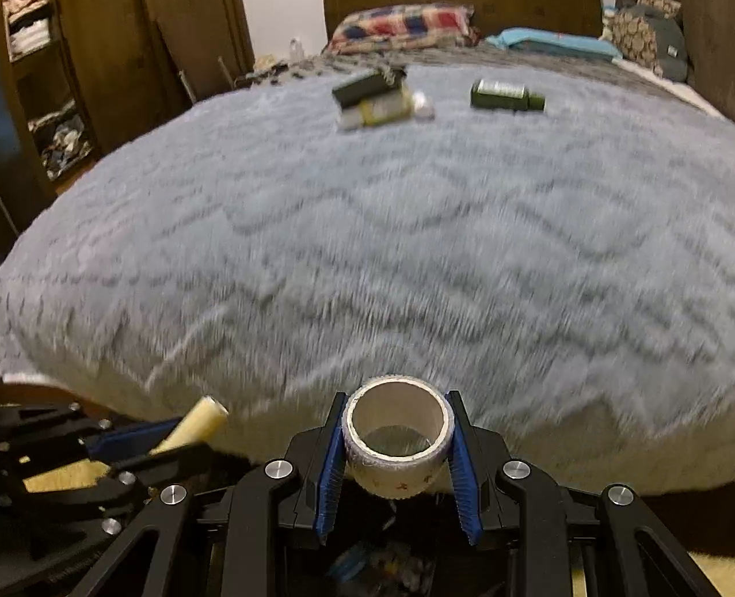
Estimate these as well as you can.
range to the spot at (x=479, y=419) ... 15.2 centimeters
closest to lens, the bed at (x=395, y=261) or the dark bin at (x=383, y=584) ... The bed
range to the green bottle at (x=507, y=95) ... 31.3 centimeters
the spot at (x=475, y=461)-to-tape roll at (x=398, y=436) depth gap ... 4.8 centimeters
camera-to-spot at (x=493, y=229) distance ... 16.8 centimeters
closer one (the spot at (x=171, y=466), the spot at (x=404, y=43)) ... The spot at (x=171, y=466)
